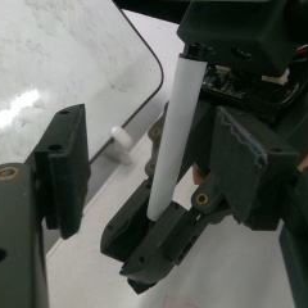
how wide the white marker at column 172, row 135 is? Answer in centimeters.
1.1 cm
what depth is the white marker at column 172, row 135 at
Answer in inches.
4.8 in
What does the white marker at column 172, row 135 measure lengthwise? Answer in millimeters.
75 mm
